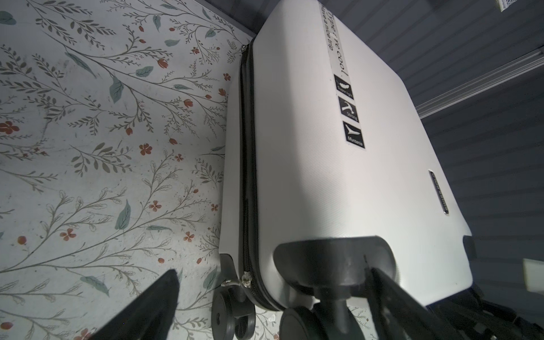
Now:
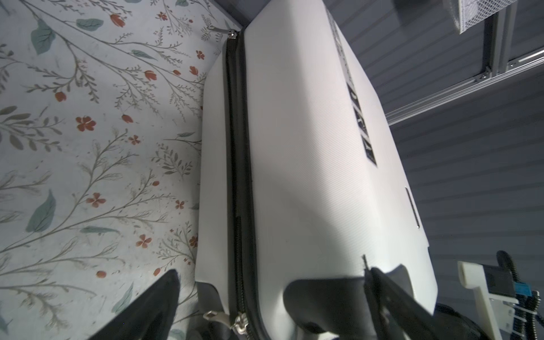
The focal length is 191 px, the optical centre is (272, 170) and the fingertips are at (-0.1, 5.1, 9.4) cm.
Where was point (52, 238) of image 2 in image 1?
[130, 233]
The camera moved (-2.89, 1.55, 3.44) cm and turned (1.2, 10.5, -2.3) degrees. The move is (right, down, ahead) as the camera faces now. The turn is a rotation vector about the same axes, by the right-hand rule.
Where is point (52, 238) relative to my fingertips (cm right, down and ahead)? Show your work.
In image 1: (130, 233)
Lens distortion: small
Without the rotation = (130, 233) rotated by (-1.2, -10.5, 2.3) degrees = (62, 242)
Parallax in x = 62 - 52 = 10 px
Pixels from centre = 62 - 272 = -210 px
Depth = (focal length * move right - pixels from centre * move ahead) / parallax = (191 * (-2.89) - (-210) * 3.44) / 10 = (-551.99 - (-722.4)) / 10 = 170.41 / 10 = 17.0 cm
Right of the camera: about -19.6 cm
Down from the camera: about 5.7 cm
Offset = (right, down, depth) - fingertips = (-19.6, 5.7, 17.0) - (-0.1, 5.1, 9.4) = (-19.5, 0.6, 7.6) cm
Between the fingers? no
